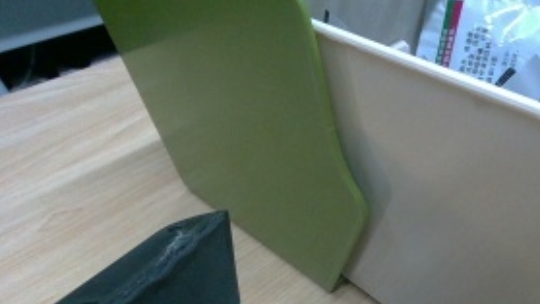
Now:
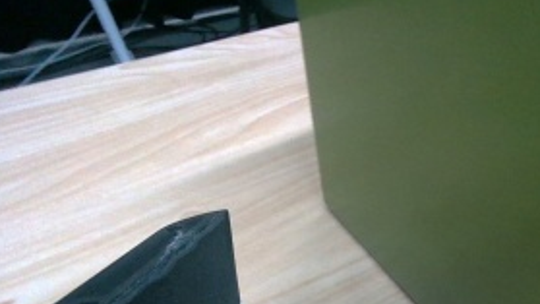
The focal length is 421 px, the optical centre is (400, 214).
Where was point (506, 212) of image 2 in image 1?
[254, 128]
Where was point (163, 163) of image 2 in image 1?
[32, 178]
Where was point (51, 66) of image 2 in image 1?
out of view
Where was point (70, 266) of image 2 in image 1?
out of view
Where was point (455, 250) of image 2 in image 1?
[251, 177]
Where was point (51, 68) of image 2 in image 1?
out of view
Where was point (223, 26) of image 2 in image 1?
hidden
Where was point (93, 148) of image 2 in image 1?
out of view
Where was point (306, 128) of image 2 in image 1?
hidden
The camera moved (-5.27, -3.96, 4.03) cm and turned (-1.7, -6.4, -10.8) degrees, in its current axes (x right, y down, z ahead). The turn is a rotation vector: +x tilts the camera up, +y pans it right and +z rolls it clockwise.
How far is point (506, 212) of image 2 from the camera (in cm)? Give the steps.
Same point in image 1: (254, 128)
Lens distortion: small
Corrected for the turn = (254, 128) rotated by (1.7, 6.4, 10.8) degrees = (323, 97)
Disparity in x = 323 - 506 = -183 px
Pixels from centre = 323 - 400 = -77 px
Depth = (focal length · move right - pixels from centre · move ahead) / disparity = (421 · (-5.27) - (-77) · 4.03) / (-183) = (-2218.67 - (-310.31)) / (-183) = -1908.36 / (-183) = 10.4 cm
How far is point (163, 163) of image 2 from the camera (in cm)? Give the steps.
Same point in image 1: (32, 178)
Lens distortion: small
Corrected for the turn = (32, 178) rotated by (1.7, 6.4, 10.8) degrees = (119, 110)
Disparity in y = 110 - 163 = -53 px
Pixels from centre = 110 - 214 = -104 px
Depth = (focal length · move down - pixels from centre · move ahead) / disparity = (421 · (-3.96) - (-104) · 4.03) / (-53) = (-1667.16 - (-419.12)) / (-53) = -1248.04 / (-53) = 23.5 cm
